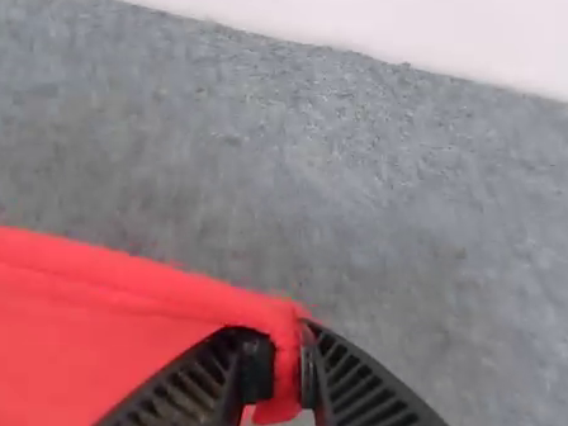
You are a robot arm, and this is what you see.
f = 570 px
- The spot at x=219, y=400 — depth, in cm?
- 10.4 centimetres.
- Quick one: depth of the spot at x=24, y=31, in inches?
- 15.4 inches.
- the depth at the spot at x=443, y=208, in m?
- 0.385 metres.
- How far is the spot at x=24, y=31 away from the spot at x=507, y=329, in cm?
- 36.8 centimetres.
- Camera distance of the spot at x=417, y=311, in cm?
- 35.1 centimetres.
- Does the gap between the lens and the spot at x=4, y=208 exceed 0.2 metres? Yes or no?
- Yes.
